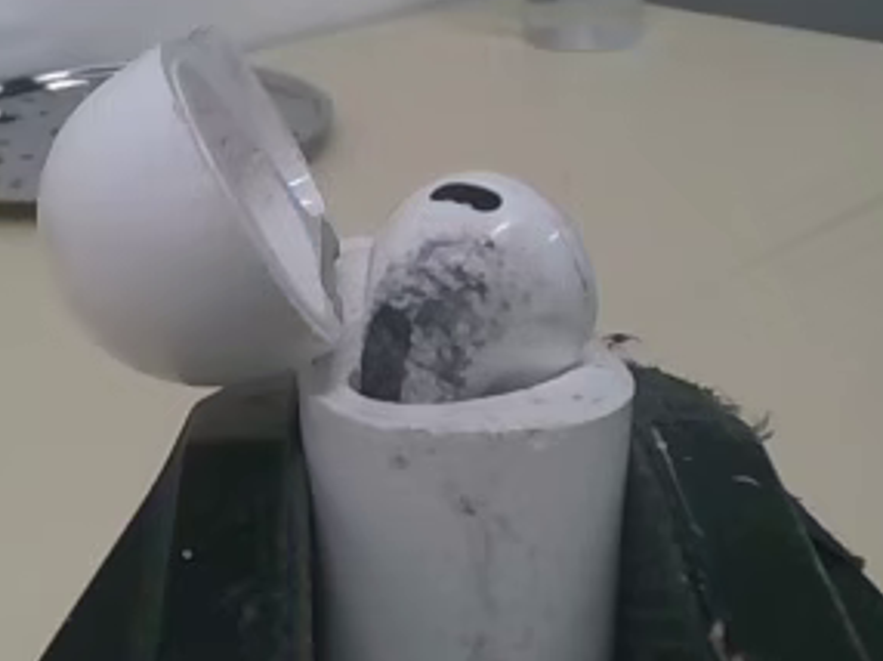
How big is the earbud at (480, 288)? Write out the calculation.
True size ≈ 1.4 cm
Edges: (368, 288), (594, 288)
Size in the image = 594 - 368 = 226 px
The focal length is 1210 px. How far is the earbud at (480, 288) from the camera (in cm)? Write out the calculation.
Distance = focal length · true size / size in the image = 1210 · 1.4 / 226 = 7.5 cm
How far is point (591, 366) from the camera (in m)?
0.076
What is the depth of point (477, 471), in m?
0.069
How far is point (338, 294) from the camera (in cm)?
7.7
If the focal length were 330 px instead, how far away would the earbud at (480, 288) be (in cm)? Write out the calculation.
Distance = focal length · true size / size in the image = 330 · 1.4 / 226 = 2.0 cm
